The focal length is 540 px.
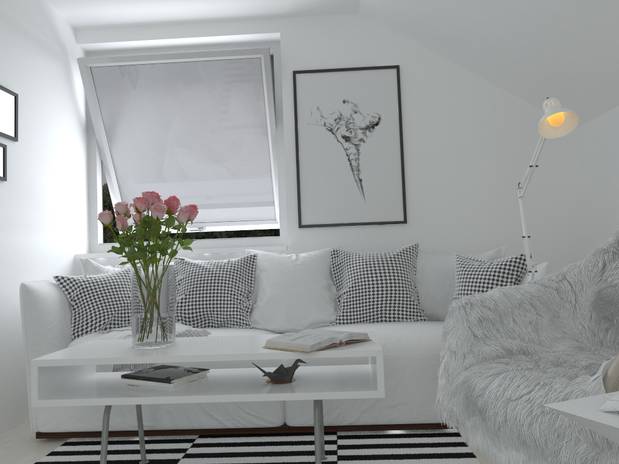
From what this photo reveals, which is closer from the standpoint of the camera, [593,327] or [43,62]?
[593,327]

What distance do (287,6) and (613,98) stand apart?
80.9 inches

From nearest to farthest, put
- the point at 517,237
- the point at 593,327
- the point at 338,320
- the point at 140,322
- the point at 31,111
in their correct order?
the point at 593,327 → the point at 140,322 → the point at 338,320 → the point at 31,111 → the point at 517,237

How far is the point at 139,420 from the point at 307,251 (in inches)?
66.1

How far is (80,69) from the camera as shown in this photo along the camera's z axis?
143 inches

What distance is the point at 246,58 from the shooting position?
3593mm

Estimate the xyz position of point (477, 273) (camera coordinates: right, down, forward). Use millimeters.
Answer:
(854, 214, 2729)

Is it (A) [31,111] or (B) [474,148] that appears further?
(B) [474,148]

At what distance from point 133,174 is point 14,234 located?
1192 millimetres

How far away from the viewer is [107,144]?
388 centimetres

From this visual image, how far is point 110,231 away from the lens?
320 inches

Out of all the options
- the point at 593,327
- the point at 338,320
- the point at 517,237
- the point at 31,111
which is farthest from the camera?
the point at 517,237

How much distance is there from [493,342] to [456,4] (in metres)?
2.01

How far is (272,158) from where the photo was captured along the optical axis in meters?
3.89

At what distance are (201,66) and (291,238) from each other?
1.31 m

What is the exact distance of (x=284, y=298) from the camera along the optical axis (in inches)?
118

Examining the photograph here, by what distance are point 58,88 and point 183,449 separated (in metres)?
2.43

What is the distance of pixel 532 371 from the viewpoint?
4.89ft

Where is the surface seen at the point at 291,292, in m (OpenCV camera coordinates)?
(-0.10, 0.34, 3.01)

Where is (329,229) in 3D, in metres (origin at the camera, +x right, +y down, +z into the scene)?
(0.13, -0.01, 3.59)

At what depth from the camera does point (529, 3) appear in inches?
102

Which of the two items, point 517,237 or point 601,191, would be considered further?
point 517,237

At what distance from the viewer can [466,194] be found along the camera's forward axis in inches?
140
